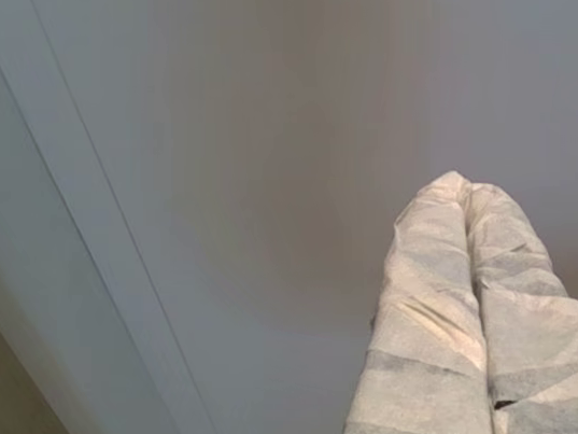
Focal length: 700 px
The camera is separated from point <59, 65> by 521 millimeters.
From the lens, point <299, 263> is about 580 millimeters away.
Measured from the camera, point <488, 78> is 435 millimeters away.
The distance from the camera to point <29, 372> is 630 millimeters.
